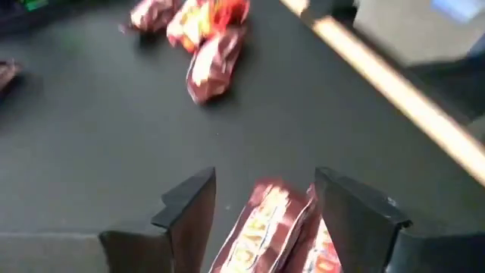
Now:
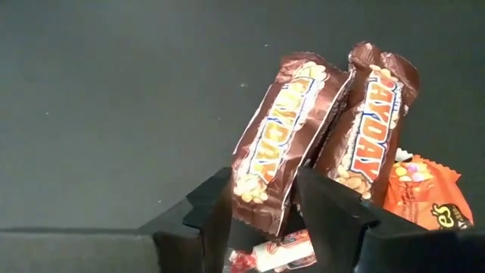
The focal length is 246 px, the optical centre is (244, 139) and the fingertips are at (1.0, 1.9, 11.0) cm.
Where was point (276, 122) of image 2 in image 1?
[244, 246]
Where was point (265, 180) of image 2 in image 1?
out of view
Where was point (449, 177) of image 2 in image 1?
out of view
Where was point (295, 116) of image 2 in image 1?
[261, 240]
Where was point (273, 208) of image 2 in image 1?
out of view
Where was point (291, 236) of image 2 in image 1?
out of view
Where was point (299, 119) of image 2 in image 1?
[264, 243]
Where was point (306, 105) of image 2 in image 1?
[270, 229]
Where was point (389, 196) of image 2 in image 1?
out of view
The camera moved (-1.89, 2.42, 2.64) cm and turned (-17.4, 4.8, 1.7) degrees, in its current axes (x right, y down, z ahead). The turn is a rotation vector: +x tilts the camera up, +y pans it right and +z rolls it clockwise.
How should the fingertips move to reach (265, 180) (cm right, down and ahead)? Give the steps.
Match in image 1: out of view, so can't triangulate
Depth ≈ 10.7 cm
Right of the camera = (x - centre x) · depth / focal length = (265 - 244) · 10.7 / 246 = 0.9 cm
Down from the camera = (y - centre y) · depth / focal length = (180 - 139) · 10.7 / 246 = 1.8 cm
Offset = (right, down, depth) - fingertips = (0.9, 1.8, 10.7) - (1.0, 1.9, 11.0) = (-0.1, -0.1, -0.3) cm
Would closing now pinch that exact spot? yes
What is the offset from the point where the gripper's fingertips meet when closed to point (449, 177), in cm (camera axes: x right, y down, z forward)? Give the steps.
Match in image 1: out of view, so can't triangulate
Depth ≈ 11.2 cm
Right of the camera = (x - centre x) · depth / focal length = (449 - 244) · 11.2 / 246 = 9.3 cm
Down from the camera = (y - centre y) · depth / focal length = (177 - 139) · 11.2 / 246 = 1.7 cm
Offset = (right, down, depth) - fingertips = (9.3, 1.7, 11.2) - (1.0, 1.9, 11.0) = (8.3, -0.2, 0.2) cm
Would closing now pinch that exact spot? no
